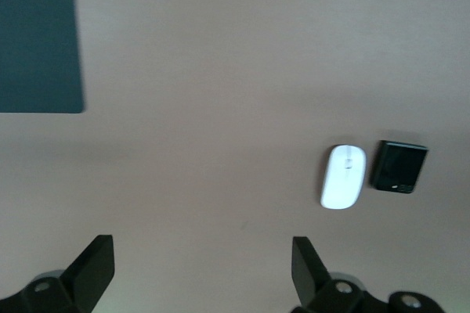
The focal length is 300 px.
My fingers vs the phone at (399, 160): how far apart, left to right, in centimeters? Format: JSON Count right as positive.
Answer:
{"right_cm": 30.0}
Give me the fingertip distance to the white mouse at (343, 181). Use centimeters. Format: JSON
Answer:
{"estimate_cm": 37.8}
